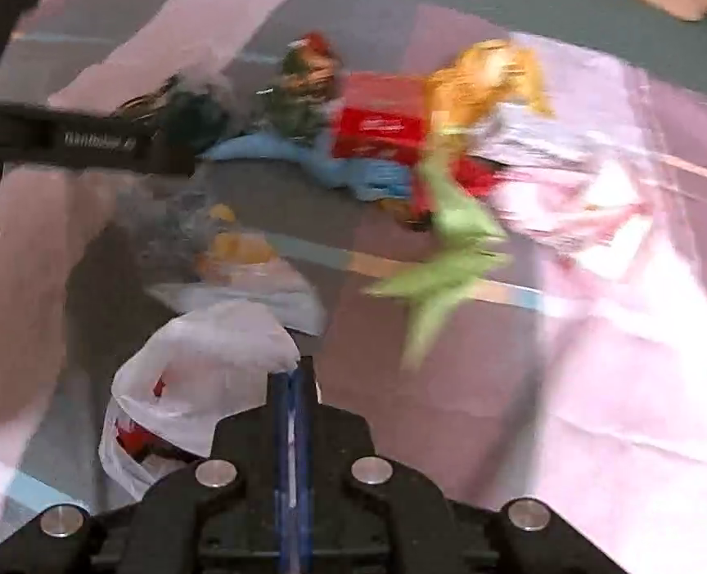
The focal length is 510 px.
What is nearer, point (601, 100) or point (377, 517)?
point (377, 517)

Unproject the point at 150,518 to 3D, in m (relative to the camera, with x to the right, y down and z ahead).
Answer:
(-0.031, 0.037, 0.069)

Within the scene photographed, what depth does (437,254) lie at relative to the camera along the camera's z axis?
1.008 ft

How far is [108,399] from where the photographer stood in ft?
0.736

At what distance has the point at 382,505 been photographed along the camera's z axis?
0.078m

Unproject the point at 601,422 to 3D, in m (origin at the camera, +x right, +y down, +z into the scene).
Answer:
(0.136, 0.075, 0.246)

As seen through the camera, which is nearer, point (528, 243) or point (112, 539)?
point (112, 539)

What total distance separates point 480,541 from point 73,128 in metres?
0.167

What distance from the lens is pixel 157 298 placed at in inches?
10.36

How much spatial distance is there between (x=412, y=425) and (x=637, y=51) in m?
0.630

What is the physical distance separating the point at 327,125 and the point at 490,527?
28.0 centimetres

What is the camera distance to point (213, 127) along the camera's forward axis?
0.313 metres

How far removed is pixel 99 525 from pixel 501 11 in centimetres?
67.2

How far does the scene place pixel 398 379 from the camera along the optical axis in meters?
0.255

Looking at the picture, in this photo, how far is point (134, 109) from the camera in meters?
0.353

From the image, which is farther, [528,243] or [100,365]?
[528,243]

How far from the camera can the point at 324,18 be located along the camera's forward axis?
1.584 ft

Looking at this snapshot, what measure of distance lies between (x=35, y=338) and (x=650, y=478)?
34.7cm

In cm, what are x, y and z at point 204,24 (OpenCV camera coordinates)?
(-15.0, -27.2, 45.4)

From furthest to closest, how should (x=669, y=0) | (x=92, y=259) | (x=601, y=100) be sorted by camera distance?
1. (x=669, y=0)
2. (x=601, y=100)
3. (x=92, y=259)

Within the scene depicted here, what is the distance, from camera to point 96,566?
0.205 ft

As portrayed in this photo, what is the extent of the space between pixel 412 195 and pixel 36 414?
0.246 meters

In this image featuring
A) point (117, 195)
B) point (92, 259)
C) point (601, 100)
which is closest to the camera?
point (92, 259)
